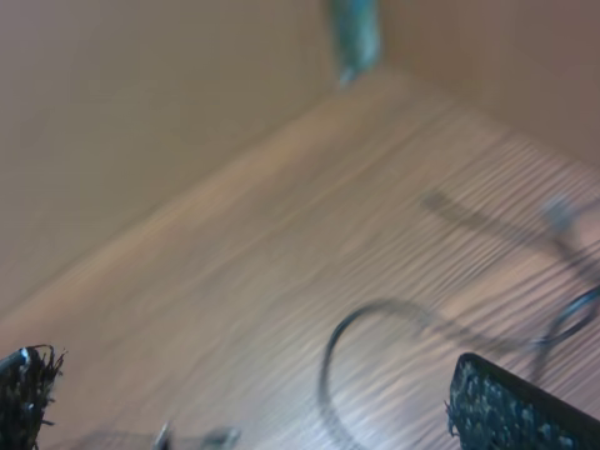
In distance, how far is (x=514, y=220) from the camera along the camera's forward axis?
1.500 feet

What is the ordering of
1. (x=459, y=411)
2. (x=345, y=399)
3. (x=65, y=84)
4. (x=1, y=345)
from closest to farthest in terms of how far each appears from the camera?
(x=459, y=411), (x=345, y=399), (x=65, y=84), (x=1, y=345)

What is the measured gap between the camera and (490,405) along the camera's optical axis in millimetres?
84

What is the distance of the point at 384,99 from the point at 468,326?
356mm

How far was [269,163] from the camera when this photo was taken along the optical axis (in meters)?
0.61

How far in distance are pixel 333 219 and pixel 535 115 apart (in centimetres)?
25.9

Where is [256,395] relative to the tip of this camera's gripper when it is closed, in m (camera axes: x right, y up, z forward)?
(-0.034, -0.141, 0.320)

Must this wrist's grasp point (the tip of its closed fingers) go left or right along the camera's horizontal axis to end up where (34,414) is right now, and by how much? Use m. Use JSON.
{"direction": "left", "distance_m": 0.048}

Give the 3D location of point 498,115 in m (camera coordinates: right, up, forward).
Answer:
(0.249, 0.139, 0.541)

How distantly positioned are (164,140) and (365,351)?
0.38 metres

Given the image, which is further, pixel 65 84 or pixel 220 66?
pixel 220 66

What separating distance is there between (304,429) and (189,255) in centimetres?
26.8

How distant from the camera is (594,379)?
14.19 inches

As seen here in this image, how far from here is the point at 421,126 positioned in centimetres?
56.7

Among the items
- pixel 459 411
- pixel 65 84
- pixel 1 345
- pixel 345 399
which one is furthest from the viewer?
pixel 1 345

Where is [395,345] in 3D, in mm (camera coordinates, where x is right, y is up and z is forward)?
(93, -119, 412)

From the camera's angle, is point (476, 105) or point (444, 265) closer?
point (444, 265)

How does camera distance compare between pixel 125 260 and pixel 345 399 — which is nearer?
pixel 345 399

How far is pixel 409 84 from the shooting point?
62.1 centimetres

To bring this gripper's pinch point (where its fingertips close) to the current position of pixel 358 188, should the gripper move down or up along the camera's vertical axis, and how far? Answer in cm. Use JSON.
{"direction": "up", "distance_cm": 8.2}

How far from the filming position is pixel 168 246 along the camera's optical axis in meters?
0.56

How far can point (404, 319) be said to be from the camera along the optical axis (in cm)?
42.4

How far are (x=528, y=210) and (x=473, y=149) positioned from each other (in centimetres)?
10.6

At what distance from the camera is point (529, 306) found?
0.40 meters

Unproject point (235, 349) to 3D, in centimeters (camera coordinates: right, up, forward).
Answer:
(-7.3, -13.9, 45.0)

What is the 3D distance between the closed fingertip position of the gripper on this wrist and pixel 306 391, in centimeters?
33.9

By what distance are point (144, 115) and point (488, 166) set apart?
0.43m
